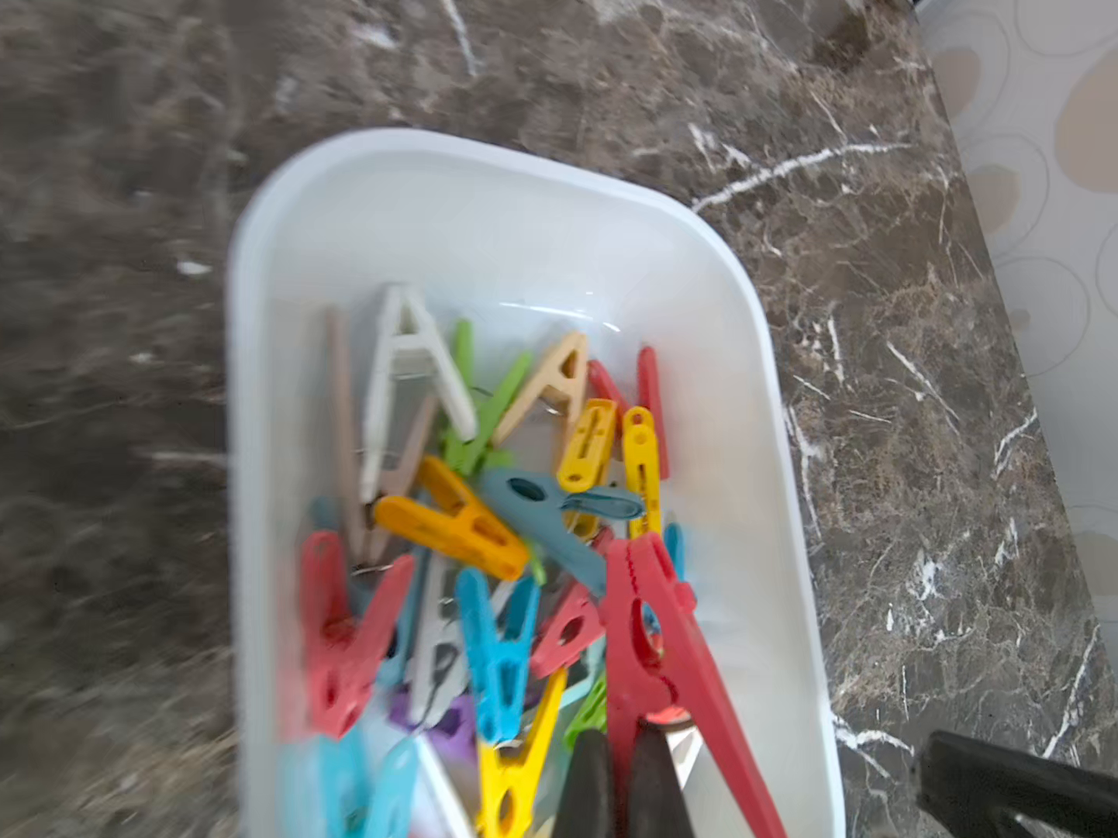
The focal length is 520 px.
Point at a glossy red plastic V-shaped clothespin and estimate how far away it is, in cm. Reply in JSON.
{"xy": [574, 628], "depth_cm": 18.6}
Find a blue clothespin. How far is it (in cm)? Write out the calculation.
Location: (367, 808)
Edges: (328, 830), (408, 827)
Span in pixels = √((408 − 328)² + (830 − 827)²) = 80 px
Actual span ≈ 2.3 cm
Distance = focal length × actual span ÷ span in pixels = 520 × 2.3 ÷ 80 = 14.9 cm
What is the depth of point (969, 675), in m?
0.331
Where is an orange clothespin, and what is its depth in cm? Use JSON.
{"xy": [460, 528], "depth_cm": 16.8}
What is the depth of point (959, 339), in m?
0.393
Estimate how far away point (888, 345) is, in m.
0.347
